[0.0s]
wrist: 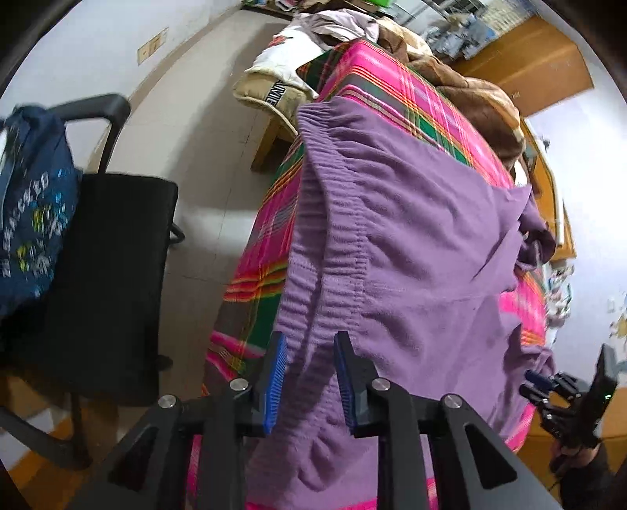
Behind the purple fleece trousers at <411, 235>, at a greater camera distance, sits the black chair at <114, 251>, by 0.149 m.
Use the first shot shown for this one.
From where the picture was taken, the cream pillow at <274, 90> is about 0.468 m away.
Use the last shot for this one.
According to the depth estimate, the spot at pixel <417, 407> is 0.066 m from the camera.
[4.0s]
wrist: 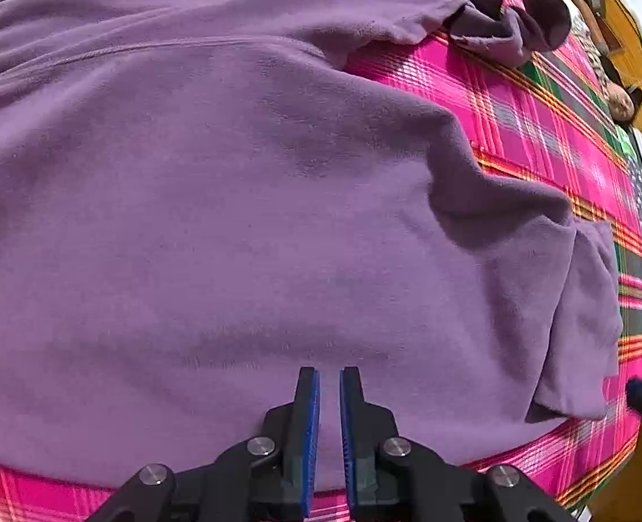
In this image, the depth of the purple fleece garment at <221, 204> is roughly 0.143 m.
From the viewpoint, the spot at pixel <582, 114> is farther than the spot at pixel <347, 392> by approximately 0.235 m.
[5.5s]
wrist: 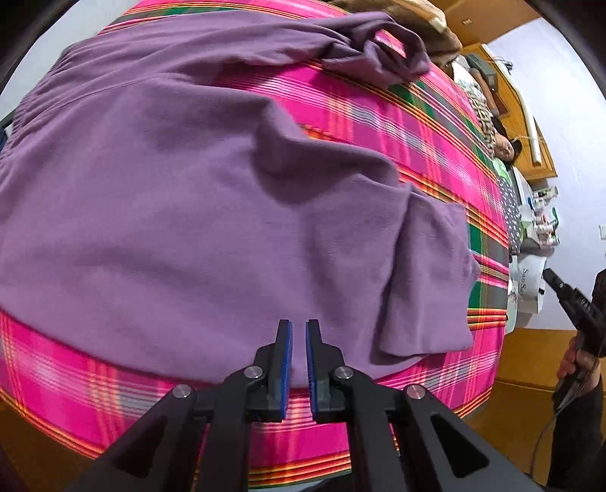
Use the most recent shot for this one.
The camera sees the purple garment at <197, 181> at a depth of 0.134 m.
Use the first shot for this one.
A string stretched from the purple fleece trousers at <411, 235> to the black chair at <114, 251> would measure 0.436 m.
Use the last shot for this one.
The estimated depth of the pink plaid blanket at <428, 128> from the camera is 0.254 m.
